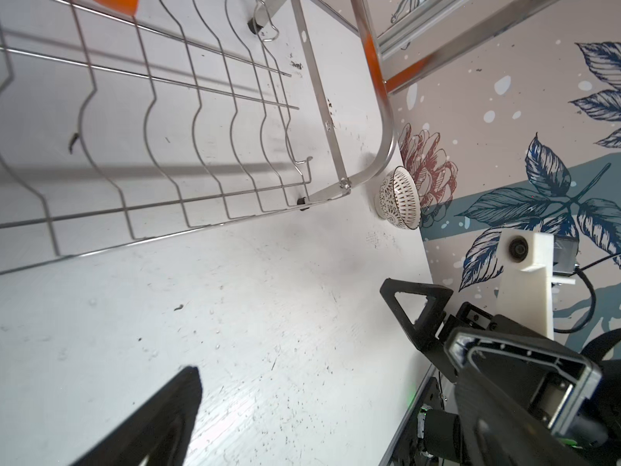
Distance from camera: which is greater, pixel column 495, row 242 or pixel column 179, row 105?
pixel column 495, row 242
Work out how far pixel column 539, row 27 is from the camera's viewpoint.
approximately 0.485 meters
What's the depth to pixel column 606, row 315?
approximately 0.492 meters
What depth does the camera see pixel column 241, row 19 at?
approximately 0.330 meters
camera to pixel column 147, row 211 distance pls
approximately 0.221 meters
